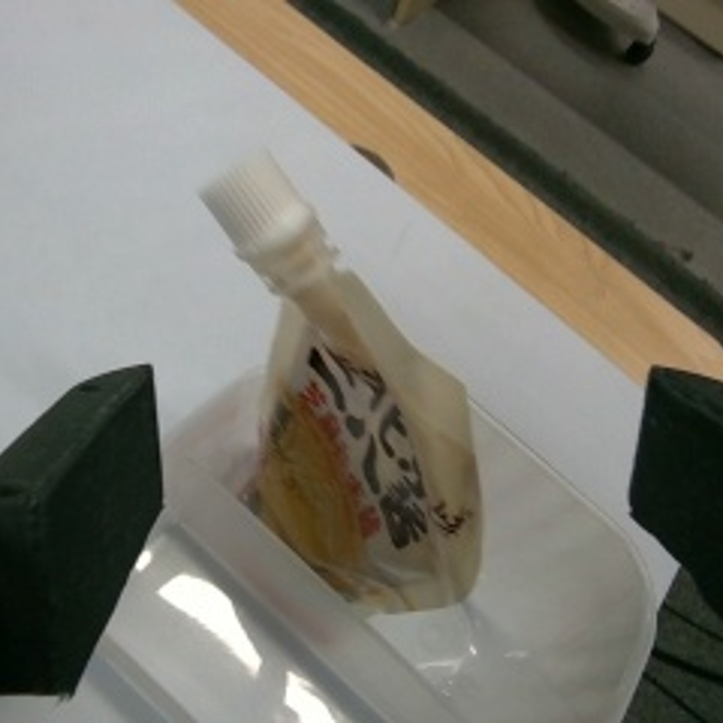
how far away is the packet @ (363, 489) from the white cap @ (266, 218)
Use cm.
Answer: around 7.7 cm
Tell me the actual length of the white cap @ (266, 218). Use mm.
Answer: around 26 mm
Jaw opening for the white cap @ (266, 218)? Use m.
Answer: around 0.017 m
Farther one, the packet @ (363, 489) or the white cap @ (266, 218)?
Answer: the packet
